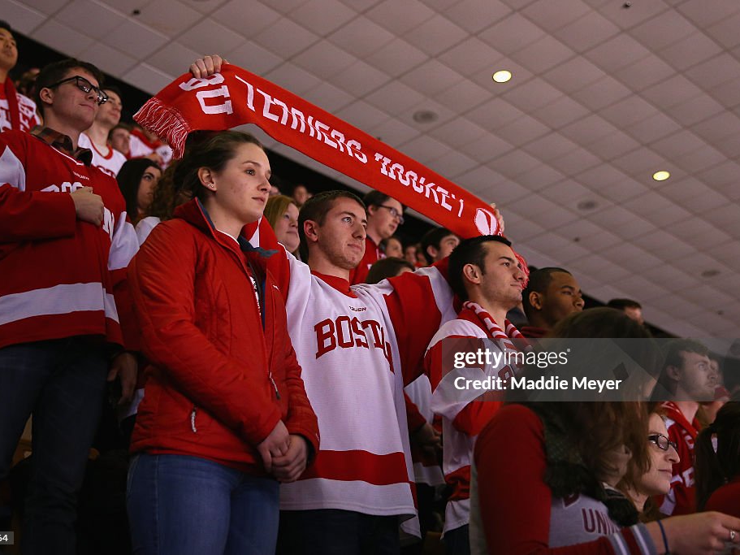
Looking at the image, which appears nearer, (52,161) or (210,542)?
(210,542)

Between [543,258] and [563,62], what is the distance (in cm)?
399

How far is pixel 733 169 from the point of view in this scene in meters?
8.30

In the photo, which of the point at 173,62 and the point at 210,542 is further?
the point at 173,62

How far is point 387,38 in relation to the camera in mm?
6576

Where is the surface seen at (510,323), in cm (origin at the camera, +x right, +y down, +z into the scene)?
(49, 16, 294)

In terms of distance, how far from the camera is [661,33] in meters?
6.38

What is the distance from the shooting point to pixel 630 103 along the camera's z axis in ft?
23.9

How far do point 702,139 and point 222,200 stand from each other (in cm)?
670

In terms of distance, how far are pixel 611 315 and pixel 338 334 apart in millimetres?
988

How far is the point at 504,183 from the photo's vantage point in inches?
341

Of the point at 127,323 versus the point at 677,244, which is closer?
the point at 127,323

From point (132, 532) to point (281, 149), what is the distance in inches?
274

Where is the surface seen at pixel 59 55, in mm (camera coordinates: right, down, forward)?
(-2590, -1851, 6952)

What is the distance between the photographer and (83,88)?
2673 millimetres

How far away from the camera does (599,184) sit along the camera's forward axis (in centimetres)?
862

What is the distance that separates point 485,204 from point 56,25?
14.9ft

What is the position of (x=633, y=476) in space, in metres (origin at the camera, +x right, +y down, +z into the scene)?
(0.50, 0.38, 1.60)

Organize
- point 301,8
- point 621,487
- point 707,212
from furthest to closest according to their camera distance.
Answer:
point 707,212 > point 301,8 > point 621,487

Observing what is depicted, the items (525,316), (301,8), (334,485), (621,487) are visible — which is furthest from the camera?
(301,8)

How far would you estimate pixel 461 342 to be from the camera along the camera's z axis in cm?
256

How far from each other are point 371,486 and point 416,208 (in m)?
1.44

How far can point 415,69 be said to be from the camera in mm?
6950
